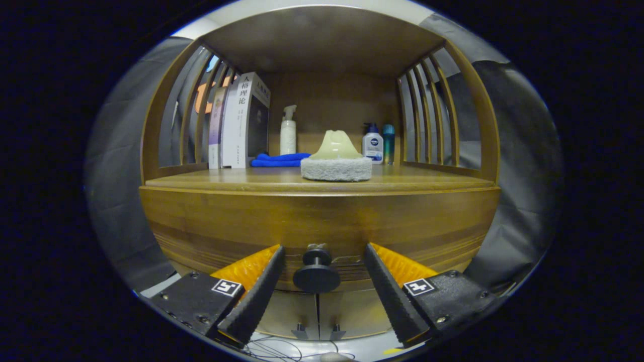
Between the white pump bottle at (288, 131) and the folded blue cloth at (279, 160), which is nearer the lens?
The folded blue cloth is in front.
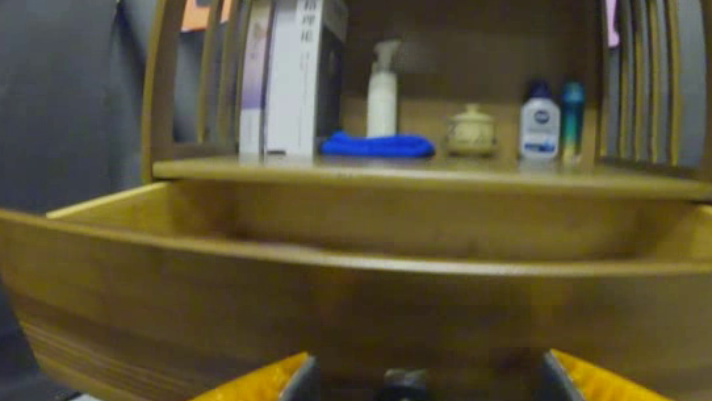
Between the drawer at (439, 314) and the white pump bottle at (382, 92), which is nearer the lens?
The drawer is in front.
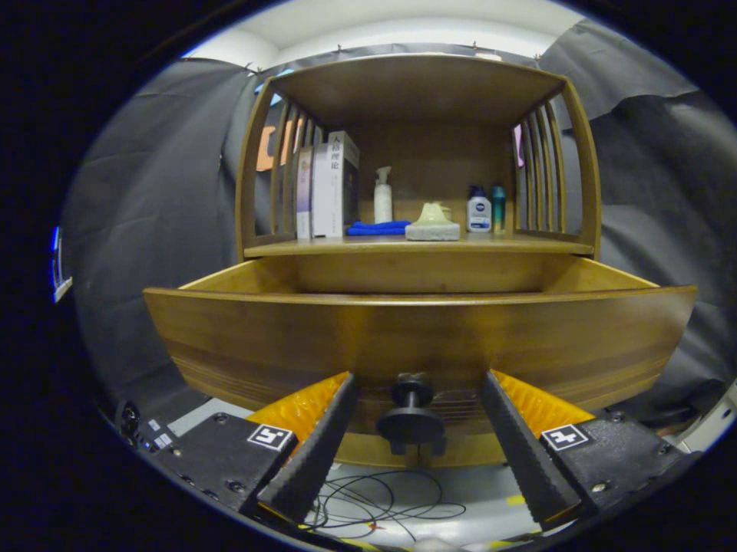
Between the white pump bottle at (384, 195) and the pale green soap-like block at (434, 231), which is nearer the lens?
The pale green soap-like block is in front.
